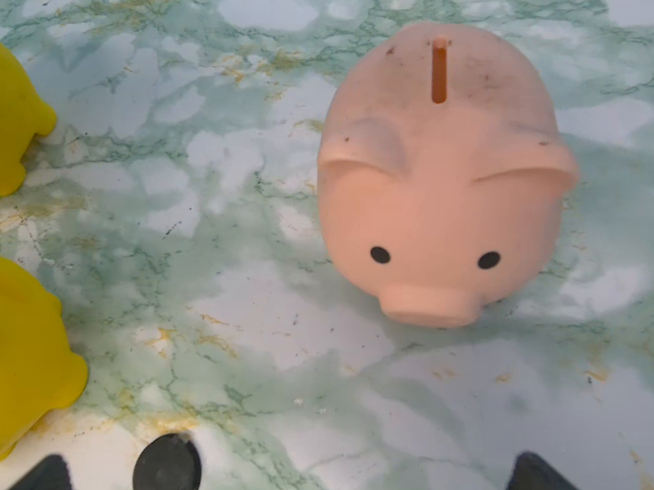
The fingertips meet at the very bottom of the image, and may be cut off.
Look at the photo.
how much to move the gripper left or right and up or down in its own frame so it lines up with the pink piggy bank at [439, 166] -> Right by 5.2 centimeters, up by 3.7 centimeters.
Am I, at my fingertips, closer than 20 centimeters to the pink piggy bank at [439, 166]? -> Yep.
